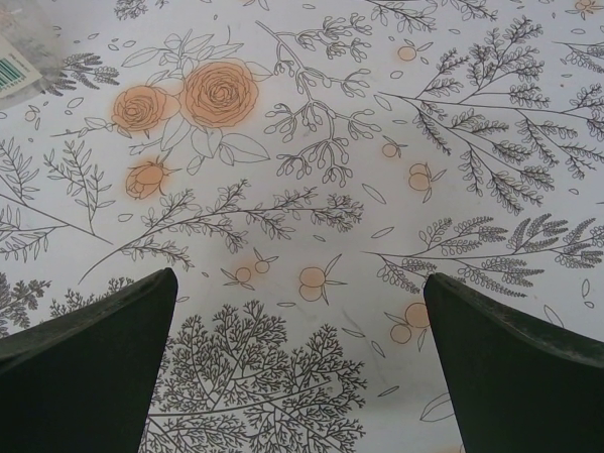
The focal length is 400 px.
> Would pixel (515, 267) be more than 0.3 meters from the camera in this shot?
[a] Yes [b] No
b
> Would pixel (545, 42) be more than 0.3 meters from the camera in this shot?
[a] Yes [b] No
b
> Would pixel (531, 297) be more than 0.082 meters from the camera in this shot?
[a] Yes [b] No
a
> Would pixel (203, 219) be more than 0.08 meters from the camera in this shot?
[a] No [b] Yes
b
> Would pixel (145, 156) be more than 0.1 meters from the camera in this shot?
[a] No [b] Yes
b
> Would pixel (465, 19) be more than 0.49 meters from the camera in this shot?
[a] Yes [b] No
b
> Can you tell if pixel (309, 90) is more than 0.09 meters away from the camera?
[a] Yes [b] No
a
